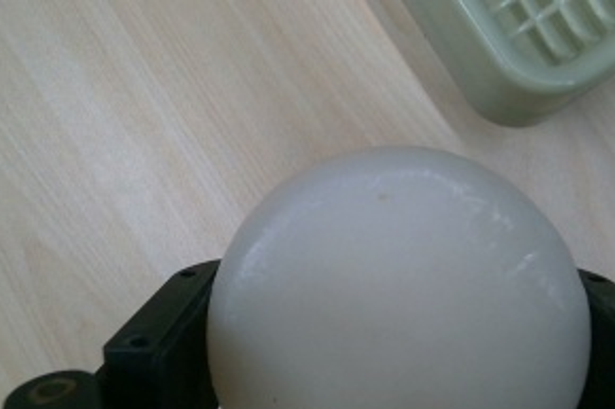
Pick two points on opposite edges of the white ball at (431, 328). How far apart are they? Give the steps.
True span ≈ 6.4 cm
Edge pixels: (208, 328), (588, 328)
Span in pixels = 588 - 208 = 380 px
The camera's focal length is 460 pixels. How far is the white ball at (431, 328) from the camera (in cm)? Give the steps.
Depth = focal length · true span / span in pixels = 460 · 6.4 / 380 = 7.7 cm
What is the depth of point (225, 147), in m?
0.17
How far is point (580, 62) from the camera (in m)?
0.13
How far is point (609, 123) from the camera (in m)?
0.16
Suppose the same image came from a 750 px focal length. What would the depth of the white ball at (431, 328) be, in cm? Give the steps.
Depth = focal length · true span / span in pixels = 750 · 6.4 / 380 = 12.6 cm
